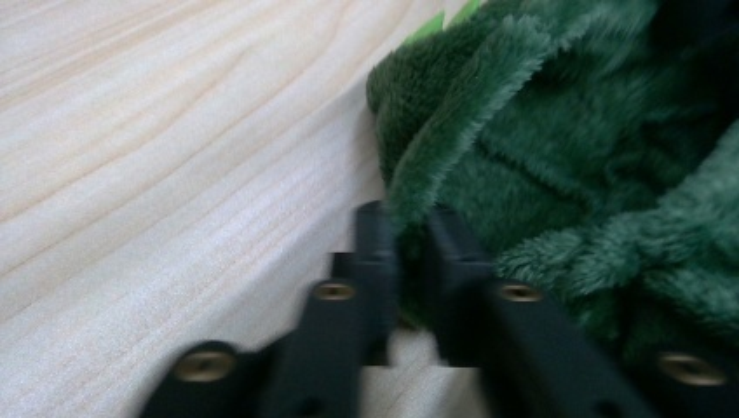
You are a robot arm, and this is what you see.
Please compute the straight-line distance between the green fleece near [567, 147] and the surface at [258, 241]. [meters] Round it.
0.10 m
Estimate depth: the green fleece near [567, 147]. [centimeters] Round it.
12 cm
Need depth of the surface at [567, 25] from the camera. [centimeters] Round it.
9 cm
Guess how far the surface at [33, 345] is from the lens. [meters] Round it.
0.09 m
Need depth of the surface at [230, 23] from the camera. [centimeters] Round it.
15 cm
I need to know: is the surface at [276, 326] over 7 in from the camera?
Nope
